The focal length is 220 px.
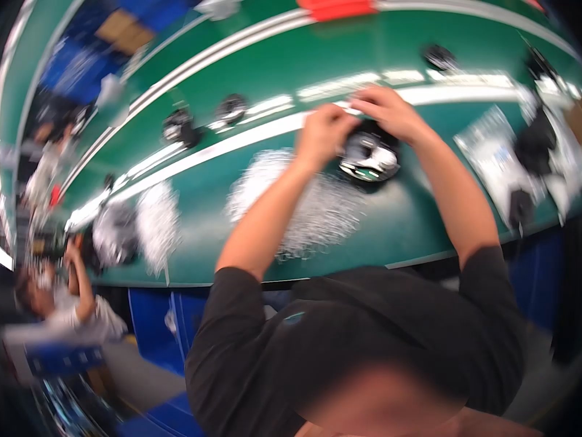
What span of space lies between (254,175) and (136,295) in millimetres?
951

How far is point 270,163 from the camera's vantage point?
51.4 cm

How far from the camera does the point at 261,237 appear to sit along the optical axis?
0.355 m

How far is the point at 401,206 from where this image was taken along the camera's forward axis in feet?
1.377

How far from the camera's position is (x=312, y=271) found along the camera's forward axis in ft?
1.523

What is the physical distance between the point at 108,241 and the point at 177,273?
36.5 cm

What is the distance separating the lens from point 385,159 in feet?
1.142

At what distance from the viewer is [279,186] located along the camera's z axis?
0.356 meters

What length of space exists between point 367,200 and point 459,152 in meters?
0.256

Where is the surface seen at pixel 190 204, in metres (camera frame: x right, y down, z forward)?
(-0.289, -0.040, 0.597)

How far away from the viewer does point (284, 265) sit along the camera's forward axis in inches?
19.01

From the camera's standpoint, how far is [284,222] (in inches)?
14.66

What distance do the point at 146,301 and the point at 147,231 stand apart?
0.519 m

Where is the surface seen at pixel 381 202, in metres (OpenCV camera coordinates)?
(0.187, -0.034, 0.433)

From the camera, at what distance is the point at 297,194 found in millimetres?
359

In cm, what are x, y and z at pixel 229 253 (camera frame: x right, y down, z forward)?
(-10.2, 5.9, 36.0)

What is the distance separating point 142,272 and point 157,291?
0.336 metres

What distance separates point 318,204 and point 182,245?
0.403 meters
